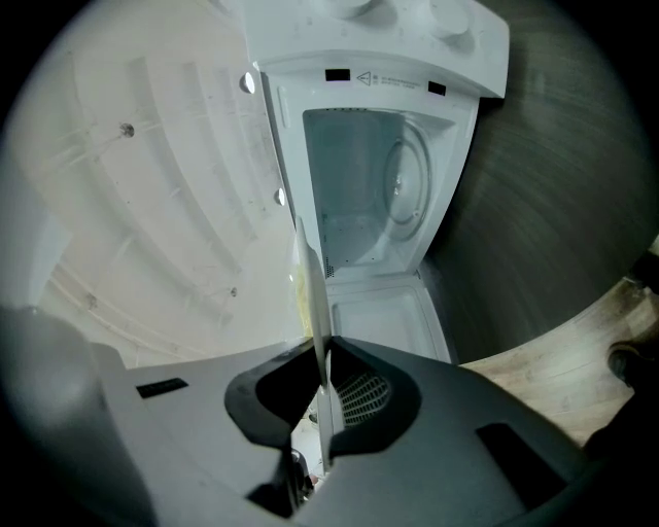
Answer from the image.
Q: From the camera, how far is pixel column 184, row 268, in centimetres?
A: 249.3 centimetres
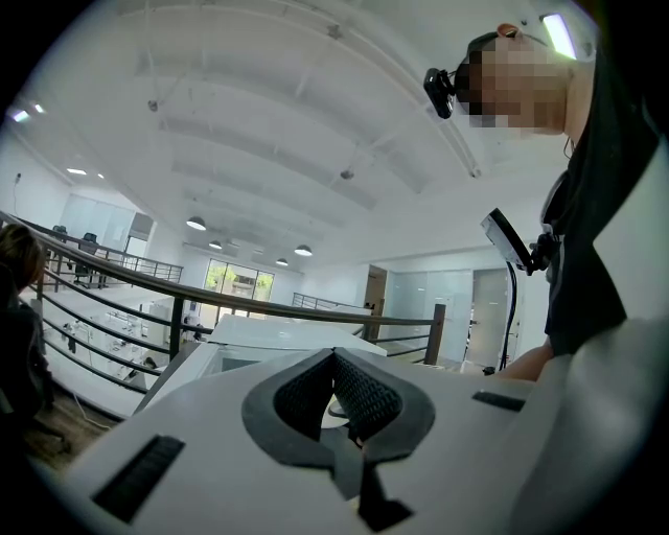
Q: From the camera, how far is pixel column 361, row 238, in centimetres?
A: 464.6 centimetres
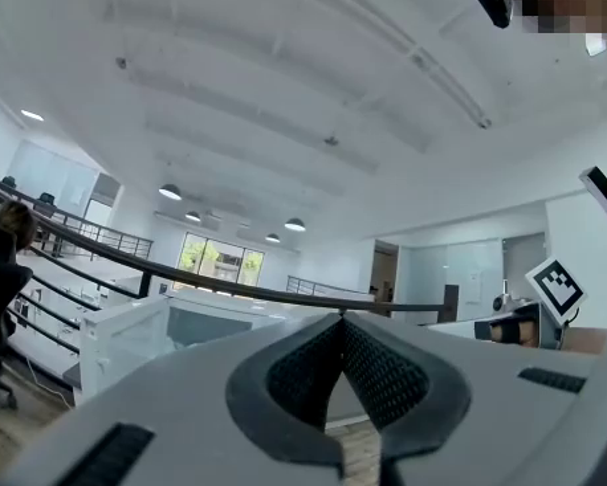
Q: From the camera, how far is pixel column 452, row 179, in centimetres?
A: 251.7 centimetres
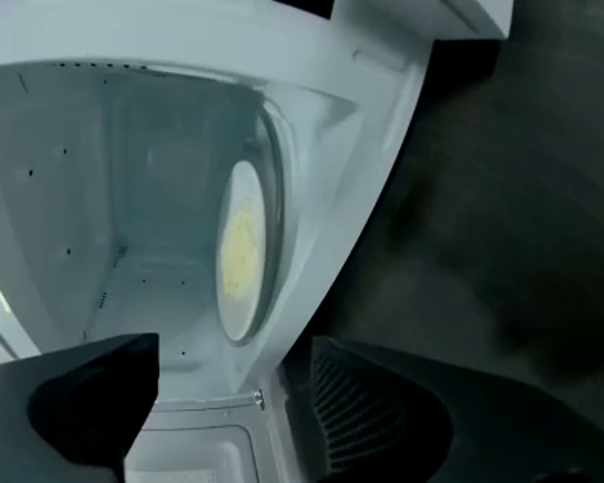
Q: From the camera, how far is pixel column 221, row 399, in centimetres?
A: 22.3 centimetres
